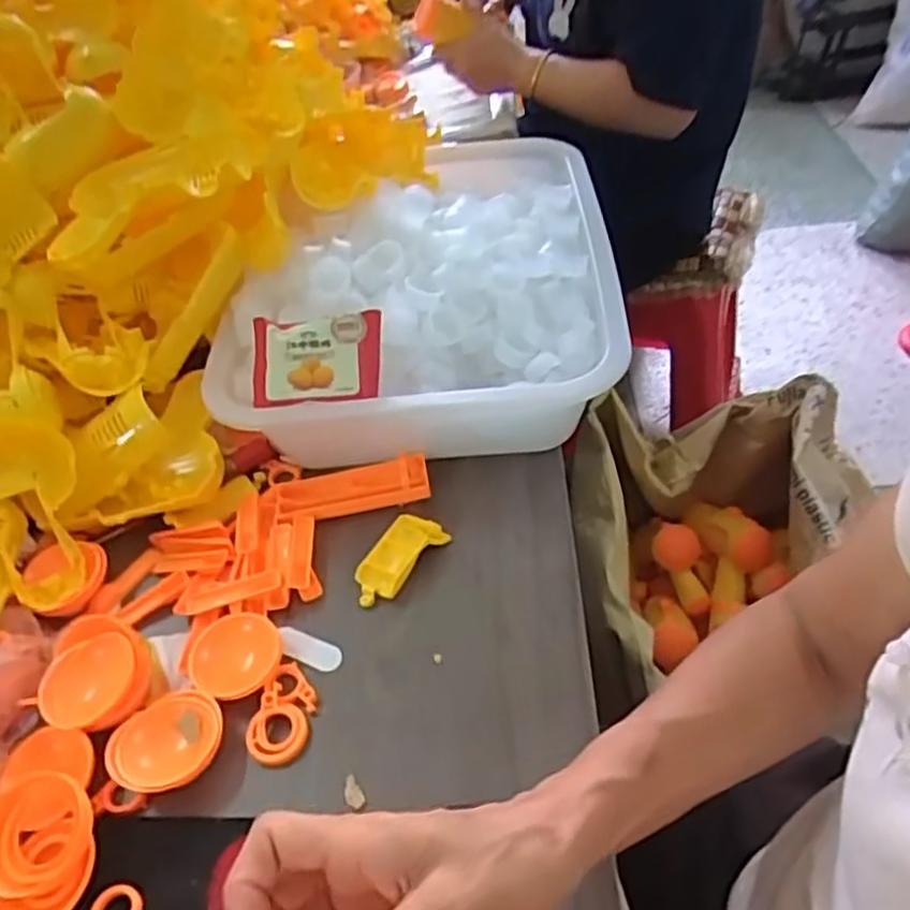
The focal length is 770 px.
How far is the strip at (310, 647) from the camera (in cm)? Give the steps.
Endpoints: (278, 631), (342, 659)
Actual size ≈ 4.4 cm
Apparent size = √((342 − 278)² + (659 − 631)²) = 70 px
Distance from the camera = focal length × actual size / apparent size = 770 × 4.4 / 70 = 48.4 cm
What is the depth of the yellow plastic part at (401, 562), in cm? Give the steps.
Endpoints: (359, 604), (439, 524)
Actual size ≈ 7.5 cm
Apparent size = √((439 − 359)² + (604 − 524)²) = 113 px
Distance from the camera = focal length × actual size / apparent size = 770 × 7.5 / 113 = 51.1 cm
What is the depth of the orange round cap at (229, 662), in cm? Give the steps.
Endpoints: (187, 657), (281, 656)
Actual size ≈ 5.7 cm
Apparent size = √((281 − 187)² + (657 − 656)²) = 94 px
Distance from the camera = focal length × actual size / apparent size = 770 × 5.7 / 94 = 46.7 cm
